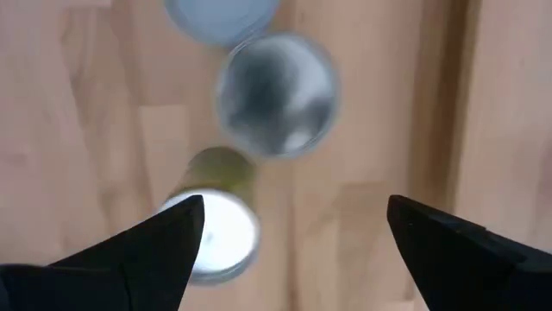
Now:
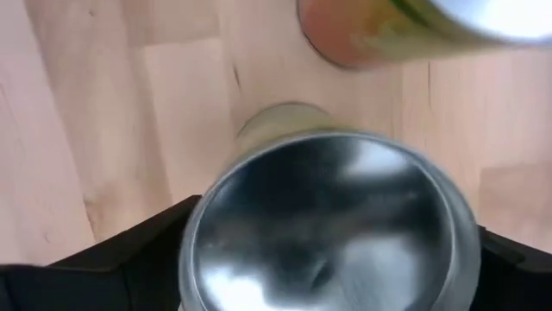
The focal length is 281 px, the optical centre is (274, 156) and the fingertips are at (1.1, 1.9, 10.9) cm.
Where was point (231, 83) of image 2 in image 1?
[190, 132]
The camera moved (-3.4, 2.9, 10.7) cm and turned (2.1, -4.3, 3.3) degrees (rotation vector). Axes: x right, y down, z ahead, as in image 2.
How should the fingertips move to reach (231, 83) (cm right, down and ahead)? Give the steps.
Same point in image 1: (190, 132)
Lens distortion: small
Corrected for the turn = (190, 132) rotated by (-2.1, 4.3, -3.3) degrees = (212, 147)
Shift in y = 147 − 83 = 64 px
Pixels from centre = 147 − 156 = -9 px
Depth = (focal length × move down − pixels from centre × move ahead) / shift = (281 × 2.9 − (-9) × 10.7) / 64 = (814.9 − (-96.3)) / 64 = 911.2 / 64 = 14.2 cm
Right of the camera = (x − centre x) × depth / focal length = (231 − 274) × 14.2 / 281 = -2.2 cm
Down from the camera = (y − centre y) × depth / focal length = (83 − 156) × 14.2 / 281 = -3.7 cm
Offset = (right, down, depth) − fingertips = (-2.2, -3.7, 14.2) − (1.1, 1.9, 10.9) = (-3.3, -5.6, 3.3) cm
Between the fingers? no
